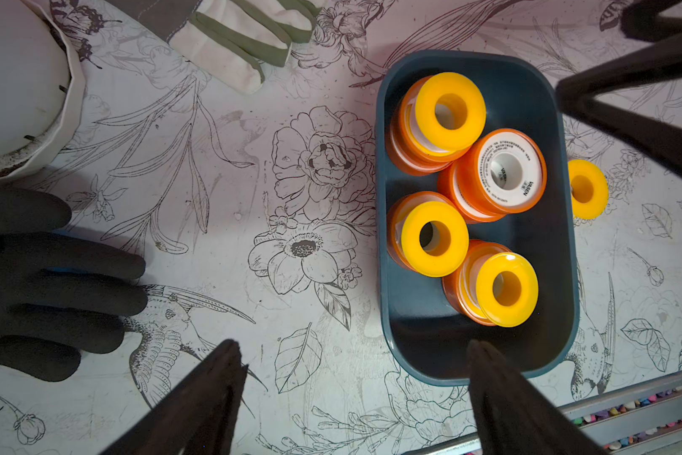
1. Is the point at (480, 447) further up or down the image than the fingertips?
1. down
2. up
1.
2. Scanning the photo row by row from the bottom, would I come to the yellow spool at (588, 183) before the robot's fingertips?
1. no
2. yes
1.
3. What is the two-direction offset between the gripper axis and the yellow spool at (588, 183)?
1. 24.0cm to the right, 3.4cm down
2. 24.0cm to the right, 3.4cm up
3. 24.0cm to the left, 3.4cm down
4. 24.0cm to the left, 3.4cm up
1.
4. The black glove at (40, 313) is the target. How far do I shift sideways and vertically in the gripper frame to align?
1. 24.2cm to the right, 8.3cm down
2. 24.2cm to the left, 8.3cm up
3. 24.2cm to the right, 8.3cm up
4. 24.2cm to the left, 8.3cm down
4.
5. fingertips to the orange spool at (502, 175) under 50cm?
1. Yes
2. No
1.
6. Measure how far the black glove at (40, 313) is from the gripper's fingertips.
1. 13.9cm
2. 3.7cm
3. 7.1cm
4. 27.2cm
4.
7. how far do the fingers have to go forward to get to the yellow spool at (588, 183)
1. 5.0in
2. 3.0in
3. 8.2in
3.
